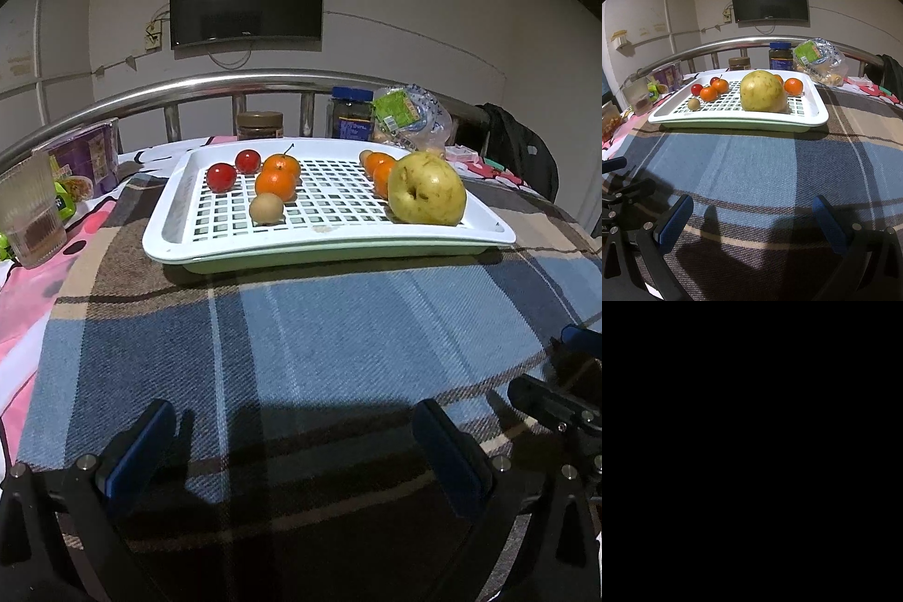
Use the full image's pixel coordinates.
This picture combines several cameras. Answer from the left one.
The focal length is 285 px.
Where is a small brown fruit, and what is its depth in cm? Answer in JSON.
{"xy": [266, 208], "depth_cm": 20.3}
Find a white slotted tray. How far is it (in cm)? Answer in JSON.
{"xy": [177, 223], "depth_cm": 20.7}
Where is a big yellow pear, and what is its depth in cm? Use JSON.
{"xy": [427, 190], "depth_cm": 17.8}
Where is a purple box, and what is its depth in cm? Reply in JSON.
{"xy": [89, 158], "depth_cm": 25.4}
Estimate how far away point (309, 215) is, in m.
0.23
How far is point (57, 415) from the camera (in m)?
0.11
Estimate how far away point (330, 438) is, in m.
0.12
